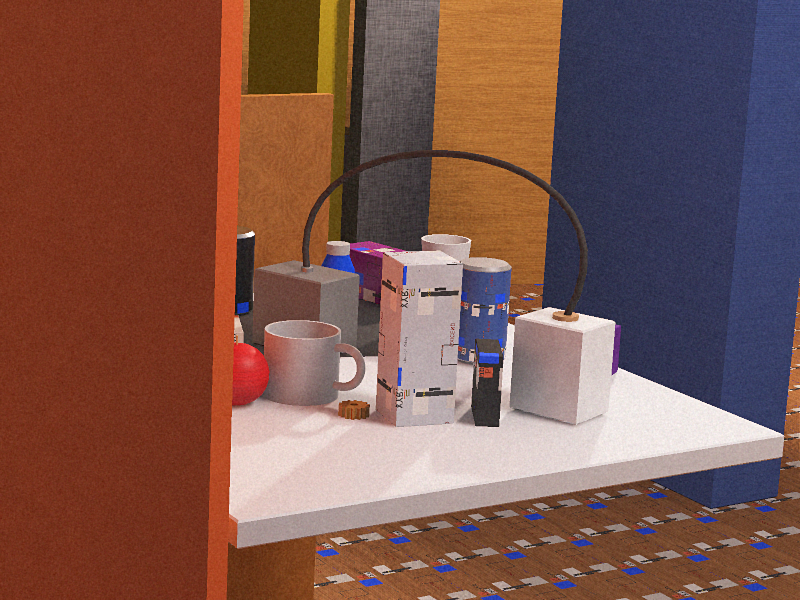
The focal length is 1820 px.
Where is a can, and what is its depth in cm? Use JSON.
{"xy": [483, 304], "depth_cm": 218.7}
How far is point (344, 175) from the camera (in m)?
2.21
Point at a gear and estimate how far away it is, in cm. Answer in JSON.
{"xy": [353, 409], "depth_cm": 196.9}
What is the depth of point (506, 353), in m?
2.28
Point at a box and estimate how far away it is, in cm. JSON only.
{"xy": [418, 338], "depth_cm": 193.7}
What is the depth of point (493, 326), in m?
2.20
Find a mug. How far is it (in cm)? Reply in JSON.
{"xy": [307, 363], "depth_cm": 200.3}
